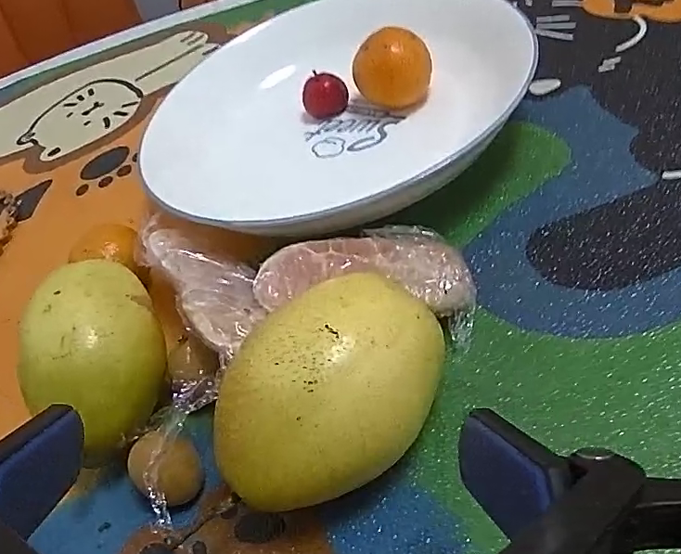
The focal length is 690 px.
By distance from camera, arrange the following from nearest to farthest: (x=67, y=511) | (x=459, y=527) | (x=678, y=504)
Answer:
(x=678, y=504), (x=459, y=527), (x=67, y=511)

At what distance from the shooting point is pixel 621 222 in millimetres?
264

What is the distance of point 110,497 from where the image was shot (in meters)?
0.247

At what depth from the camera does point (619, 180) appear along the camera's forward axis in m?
0.280

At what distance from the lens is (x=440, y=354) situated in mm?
210

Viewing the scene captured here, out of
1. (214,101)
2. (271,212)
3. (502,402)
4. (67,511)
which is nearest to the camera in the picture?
(502,402)

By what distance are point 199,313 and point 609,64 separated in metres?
0.251

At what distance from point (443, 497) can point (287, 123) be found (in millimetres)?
237

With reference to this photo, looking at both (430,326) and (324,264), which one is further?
(324,264)

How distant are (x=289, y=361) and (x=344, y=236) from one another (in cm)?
11.7

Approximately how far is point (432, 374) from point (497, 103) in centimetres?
14.8

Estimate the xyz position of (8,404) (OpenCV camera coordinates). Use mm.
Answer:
(-157, 63, 301)

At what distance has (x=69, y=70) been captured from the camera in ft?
1.950

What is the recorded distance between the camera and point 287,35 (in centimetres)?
40.1

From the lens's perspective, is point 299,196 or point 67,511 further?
point 299,196

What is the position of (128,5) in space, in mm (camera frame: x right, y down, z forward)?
(-348, -455, 1056)

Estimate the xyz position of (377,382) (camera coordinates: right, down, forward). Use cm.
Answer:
(1.0, 2.9, 19.0)

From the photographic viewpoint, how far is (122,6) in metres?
1.051

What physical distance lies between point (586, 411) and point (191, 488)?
0.136m

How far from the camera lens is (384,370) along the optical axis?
0.630ft

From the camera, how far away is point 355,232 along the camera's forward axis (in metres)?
0.304

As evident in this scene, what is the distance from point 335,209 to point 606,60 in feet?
0.625
